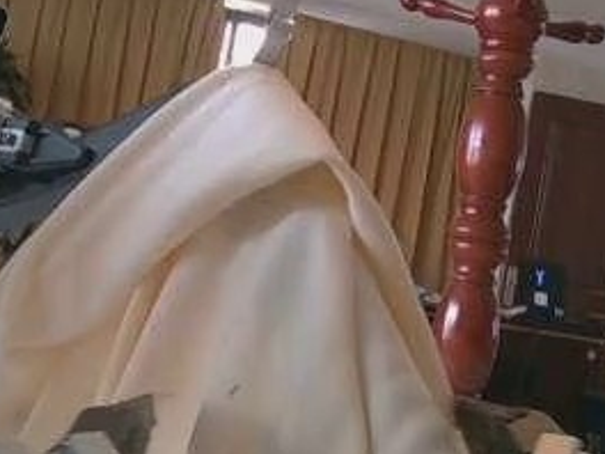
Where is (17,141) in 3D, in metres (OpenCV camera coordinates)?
(-0.116, -0.035, 0.359)

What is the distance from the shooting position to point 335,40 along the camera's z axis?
562.5cm

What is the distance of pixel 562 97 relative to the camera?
206.30 inches

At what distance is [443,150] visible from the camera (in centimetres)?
575.7

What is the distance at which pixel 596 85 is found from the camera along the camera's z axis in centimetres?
540.2

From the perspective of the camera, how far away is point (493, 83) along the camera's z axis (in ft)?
3.624

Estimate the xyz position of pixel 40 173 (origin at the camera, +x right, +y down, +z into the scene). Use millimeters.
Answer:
(-108, -22, 365)

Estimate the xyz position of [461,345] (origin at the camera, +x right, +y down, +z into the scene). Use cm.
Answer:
(19.3, 14.4, 110.5)

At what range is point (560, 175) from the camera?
524.0cm

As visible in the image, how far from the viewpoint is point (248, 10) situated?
17.857 feet

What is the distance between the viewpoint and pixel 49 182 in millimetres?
370

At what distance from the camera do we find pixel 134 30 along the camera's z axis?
512.6 cm
